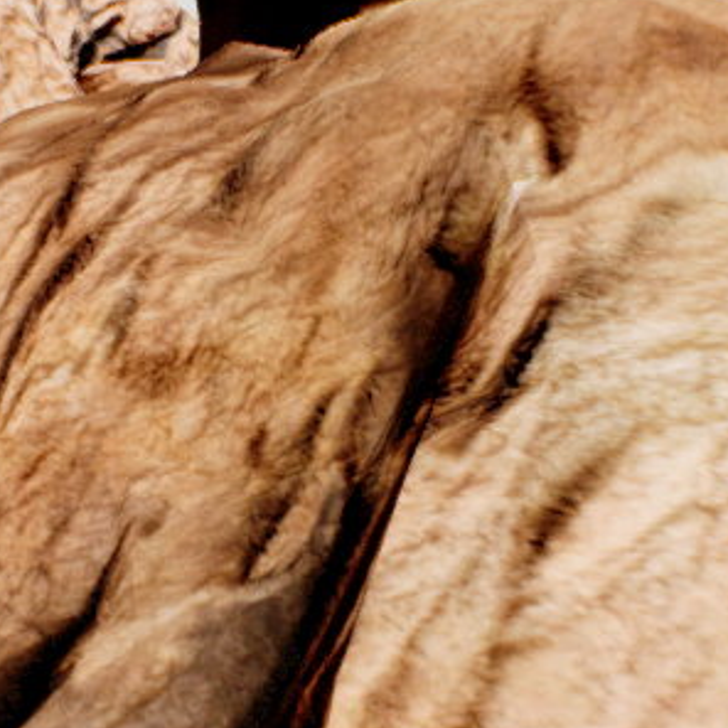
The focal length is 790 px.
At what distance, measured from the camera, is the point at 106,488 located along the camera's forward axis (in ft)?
14.6

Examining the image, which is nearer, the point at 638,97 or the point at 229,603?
the point at 229,603

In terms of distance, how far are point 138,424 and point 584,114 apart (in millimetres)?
3063

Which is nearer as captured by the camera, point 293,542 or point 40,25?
point 293,542

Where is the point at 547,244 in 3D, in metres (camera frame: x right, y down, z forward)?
(0.84, -0.57, 3.94)

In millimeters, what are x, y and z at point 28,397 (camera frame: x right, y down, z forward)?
(-2006, 196, 4432)

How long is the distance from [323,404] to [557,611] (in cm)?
212

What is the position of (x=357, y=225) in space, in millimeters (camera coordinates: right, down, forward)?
(-63, -800, 4557)

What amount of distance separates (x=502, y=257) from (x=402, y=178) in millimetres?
825

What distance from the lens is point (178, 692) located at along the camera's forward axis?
372 cm

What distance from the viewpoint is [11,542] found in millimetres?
4311

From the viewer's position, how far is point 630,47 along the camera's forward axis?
15.5ft

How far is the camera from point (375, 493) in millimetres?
3848

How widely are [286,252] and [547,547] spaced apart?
2.54 m

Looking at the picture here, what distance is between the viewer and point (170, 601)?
3976 millimetres

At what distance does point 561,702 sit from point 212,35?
8.68m

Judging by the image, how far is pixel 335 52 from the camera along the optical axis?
5.95 m

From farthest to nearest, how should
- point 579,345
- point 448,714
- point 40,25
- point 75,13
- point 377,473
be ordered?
1. point 75,13
2. point 40,25
3. point 377,473
4. point 579,345
5. point 448,714

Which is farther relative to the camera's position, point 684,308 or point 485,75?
point 485,75

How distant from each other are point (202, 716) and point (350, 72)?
4.19 m

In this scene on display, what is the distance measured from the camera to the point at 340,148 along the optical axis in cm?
470

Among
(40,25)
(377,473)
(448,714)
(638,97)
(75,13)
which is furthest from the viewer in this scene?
(75,13)

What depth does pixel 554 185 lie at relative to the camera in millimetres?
4332
